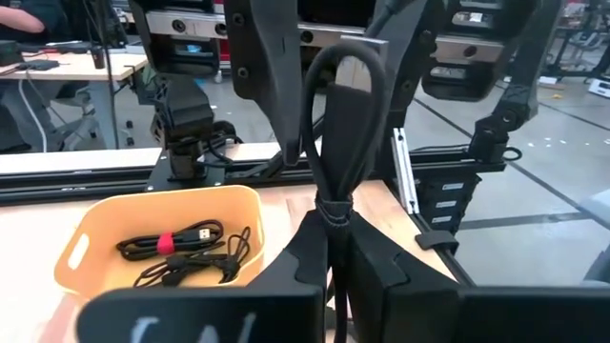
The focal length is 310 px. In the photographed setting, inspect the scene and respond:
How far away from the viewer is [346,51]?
0.278 ft

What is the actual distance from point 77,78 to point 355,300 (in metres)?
1.768

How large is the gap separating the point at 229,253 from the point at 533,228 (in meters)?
2.101

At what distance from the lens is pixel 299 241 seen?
3.18 inches

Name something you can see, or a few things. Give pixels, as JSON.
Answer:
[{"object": "tie wrap", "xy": [334, 218]}]

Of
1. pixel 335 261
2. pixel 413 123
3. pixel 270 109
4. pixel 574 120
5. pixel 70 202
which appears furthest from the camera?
pixel 574 120

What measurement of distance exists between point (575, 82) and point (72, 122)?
614.9cm

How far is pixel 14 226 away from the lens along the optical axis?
1.472 feet

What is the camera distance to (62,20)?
1.738m

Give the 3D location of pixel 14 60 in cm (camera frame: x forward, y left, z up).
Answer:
(146.0, 139.7, 54.5)

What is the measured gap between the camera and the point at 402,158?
0.543m

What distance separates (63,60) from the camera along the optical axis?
159.1 cm

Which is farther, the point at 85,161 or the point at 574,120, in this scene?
the point at 574,120

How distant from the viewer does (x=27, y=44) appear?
5.557 ft

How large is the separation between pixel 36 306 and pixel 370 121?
1.440ft

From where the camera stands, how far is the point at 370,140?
89mm

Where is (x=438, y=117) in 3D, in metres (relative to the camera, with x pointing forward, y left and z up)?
(3.311, -1.413, 0.614)

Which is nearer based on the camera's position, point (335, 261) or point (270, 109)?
point (335, 261)
